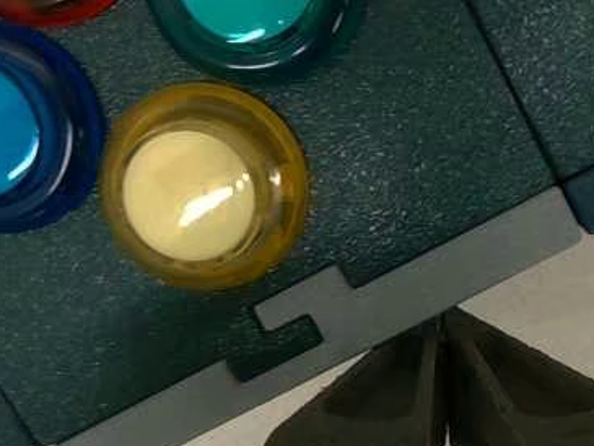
For this image, is the camera closer to point (67,365) or not, when compared with the yellow button at (200,184)? Yes or no?
no
how far away is point (196,178) from the camera in this shot
Reply in plain English.
That's 110 mm.
Guess how far point (139,308) is from the lens. Reply in plain English.
Looks like 126 mm.
What's the depth of point (181,284) in this frame? Reply in plain English.
Looks like 120 mm.
Tell me how far into the scene point (62,301) sits, measured from the camera. Reply in plain English.
I'd estimate 128 mm.
Say the depth of point (396,332). Reply in plain English.
I'd estimate 120 mm.
What's the distance from my viewpoint to point (454,64)? Reply in plain English.
I'd estimate 109 mm.
